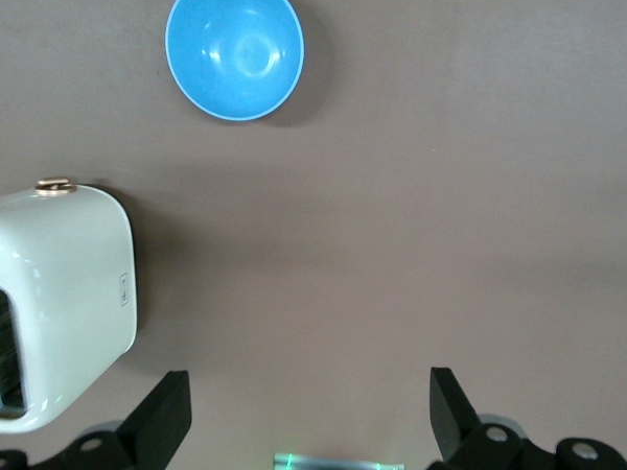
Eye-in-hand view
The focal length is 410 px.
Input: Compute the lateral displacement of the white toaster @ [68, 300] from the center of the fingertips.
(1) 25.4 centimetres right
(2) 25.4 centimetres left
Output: 2
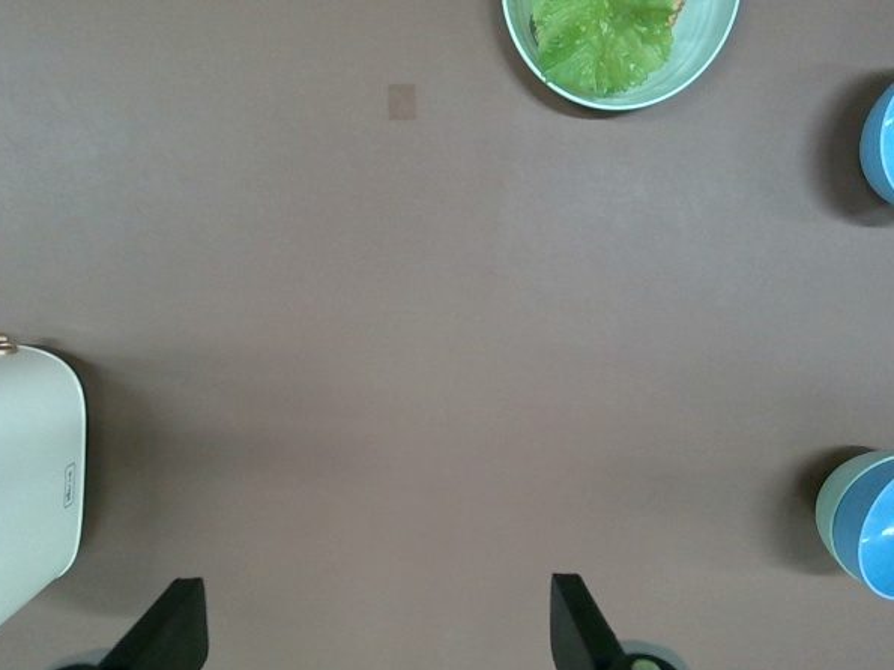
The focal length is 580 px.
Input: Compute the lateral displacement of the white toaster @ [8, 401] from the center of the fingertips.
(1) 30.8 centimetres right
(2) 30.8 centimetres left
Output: 2
